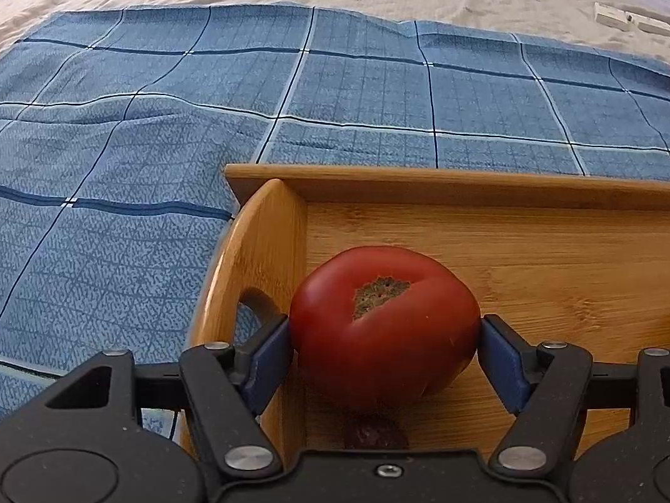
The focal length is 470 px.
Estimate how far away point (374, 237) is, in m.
0.23
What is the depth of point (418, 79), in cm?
37.7
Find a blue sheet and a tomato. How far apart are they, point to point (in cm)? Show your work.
Blue sheet: at (59, 218), depth ≈ 21.4 cm
Tomato: at (385, 328), depth ≈ 13.2 cm
Difference in the image plane ≈ 18.6 cm
Depth difference = 21.4 - 13.2 = 8.2 cm
Straight-line distance = √(difference in the image plane² + depth difference²) = √(18.6² + 8.2²) = 20.3 cm
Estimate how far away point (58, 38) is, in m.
0.37
